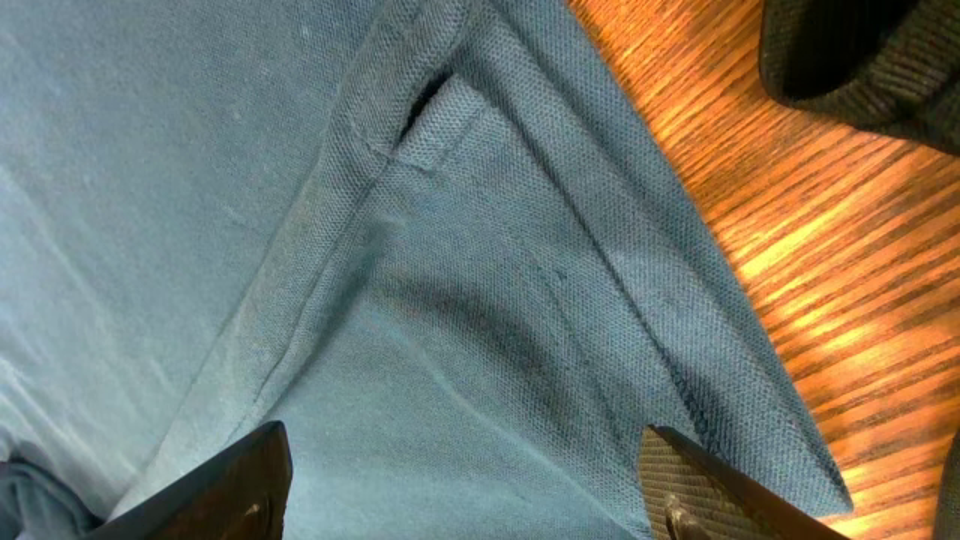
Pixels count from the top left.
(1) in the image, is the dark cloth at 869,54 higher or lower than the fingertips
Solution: Higher.
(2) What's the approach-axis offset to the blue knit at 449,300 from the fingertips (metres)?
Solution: 0.055 m.
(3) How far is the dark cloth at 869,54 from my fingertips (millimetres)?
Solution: 95 mm.
